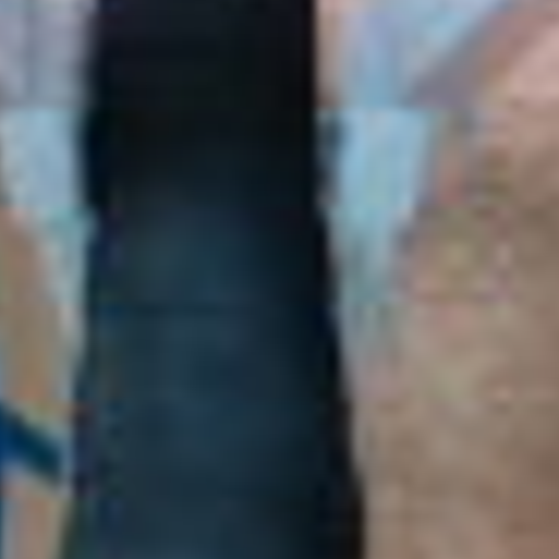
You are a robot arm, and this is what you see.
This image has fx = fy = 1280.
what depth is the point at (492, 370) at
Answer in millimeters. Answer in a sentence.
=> Along the camera's viewing axis, the point at (492, 370) is 291 mm out.
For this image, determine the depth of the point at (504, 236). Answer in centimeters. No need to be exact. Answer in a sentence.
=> The range from the camera to the point at (504, 236) is 31 cm.
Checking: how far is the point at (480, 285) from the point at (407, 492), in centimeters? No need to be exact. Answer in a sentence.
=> A straight line from the point at (480, 285) to the point at (407, 492) would be 5 cm long.
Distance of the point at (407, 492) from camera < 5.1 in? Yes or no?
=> no
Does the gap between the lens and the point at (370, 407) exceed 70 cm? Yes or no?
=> no
